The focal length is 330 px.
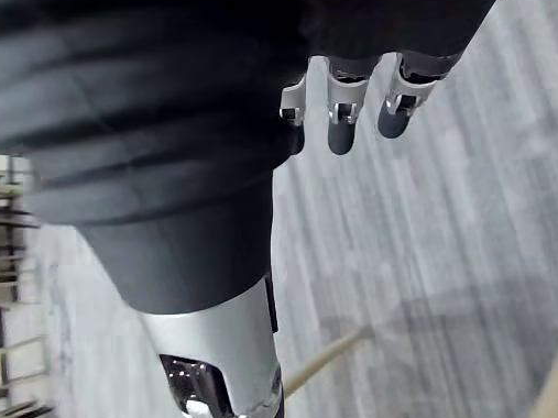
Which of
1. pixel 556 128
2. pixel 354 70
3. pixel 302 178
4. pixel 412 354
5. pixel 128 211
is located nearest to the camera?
pixel 128 211

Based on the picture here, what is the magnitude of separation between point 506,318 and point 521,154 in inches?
11.24

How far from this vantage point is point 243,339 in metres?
0.061

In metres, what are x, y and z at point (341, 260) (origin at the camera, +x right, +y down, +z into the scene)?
(0.162, 0.130, 0.839)

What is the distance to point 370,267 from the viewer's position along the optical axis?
2.540ft

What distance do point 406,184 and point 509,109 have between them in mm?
222

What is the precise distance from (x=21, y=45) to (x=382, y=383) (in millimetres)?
873

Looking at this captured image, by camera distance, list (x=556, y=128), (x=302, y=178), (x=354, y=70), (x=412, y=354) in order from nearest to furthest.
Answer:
(x=354, y=70)
(x=556, y=128)
(x=412, y=354)
(x=302, y=178)

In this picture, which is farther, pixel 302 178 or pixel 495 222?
pixel 302 178

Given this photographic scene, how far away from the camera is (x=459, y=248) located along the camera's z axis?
24.46 inches

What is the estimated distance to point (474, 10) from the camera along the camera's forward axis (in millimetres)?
69

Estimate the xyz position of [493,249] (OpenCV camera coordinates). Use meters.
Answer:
(0.385, 0.072, 0.575)

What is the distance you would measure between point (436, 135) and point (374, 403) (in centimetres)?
62.8

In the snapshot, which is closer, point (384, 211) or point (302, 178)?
point (384, 211)

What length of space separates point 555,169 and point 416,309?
360 millimetres

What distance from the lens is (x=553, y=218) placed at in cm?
51.1

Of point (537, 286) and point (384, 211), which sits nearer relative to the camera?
point (537, 286)

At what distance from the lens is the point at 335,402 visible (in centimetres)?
86.0

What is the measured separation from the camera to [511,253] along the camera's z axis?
1.821ft

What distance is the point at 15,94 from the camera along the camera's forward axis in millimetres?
44

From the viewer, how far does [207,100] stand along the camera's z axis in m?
0.047

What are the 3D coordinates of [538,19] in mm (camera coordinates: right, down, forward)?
(421, -308, 527)

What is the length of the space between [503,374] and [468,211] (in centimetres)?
29.8
